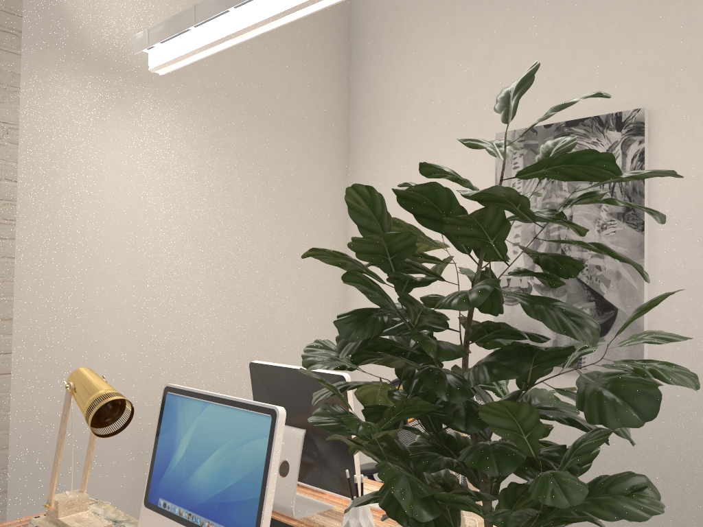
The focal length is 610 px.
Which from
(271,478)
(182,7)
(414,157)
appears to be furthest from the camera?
(414,157)

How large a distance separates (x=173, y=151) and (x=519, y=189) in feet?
5.68

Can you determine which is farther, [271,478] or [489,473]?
[271,478]

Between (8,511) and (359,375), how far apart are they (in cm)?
201

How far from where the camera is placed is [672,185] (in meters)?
2.65

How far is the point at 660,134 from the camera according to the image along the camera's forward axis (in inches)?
106

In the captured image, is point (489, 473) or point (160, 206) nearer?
point (489, 473)

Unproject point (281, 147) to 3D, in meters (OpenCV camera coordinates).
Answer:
(-0.41, -0.72, 3.50)

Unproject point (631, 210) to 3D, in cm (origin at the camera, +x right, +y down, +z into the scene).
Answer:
(125, -28, 272)

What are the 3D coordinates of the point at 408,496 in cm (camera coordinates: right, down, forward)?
(6, 23, 64)

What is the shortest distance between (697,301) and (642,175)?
2.18m

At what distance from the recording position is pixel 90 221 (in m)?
2.67

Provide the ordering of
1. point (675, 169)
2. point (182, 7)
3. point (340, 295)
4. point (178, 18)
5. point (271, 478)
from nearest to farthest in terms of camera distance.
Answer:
point (271, 478), point (178, 18), point (675, 169), point (182, 7), point (340, 295)

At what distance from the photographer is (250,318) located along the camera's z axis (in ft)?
10.9

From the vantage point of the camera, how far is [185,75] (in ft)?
9.94

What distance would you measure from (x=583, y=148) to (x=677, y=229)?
1.84 feet

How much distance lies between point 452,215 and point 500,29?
2.84m

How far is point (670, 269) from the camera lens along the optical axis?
265cm

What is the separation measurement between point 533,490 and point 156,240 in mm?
2616

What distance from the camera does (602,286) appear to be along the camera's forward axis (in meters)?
2.79

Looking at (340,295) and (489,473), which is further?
(340,295)

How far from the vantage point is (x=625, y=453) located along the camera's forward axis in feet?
9.01

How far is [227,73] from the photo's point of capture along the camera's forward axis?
3.22 metres
